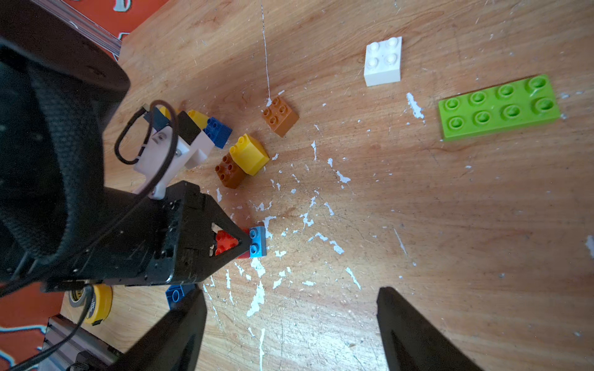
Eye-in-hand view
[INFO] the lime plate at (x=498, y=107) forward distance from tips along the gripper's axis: 10 centimeters
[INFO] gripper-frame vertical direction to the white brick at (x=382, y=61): up
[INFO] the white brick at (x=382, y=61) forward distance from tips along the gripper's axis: 16 centimeters
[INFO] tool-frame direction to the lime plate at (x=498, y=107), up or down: up
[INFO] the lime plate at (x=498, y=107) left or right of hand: right
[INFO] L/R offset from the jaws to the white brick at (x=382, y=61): 9 centimeters right
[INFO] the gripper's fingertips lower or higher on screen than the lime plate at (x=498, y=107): lower
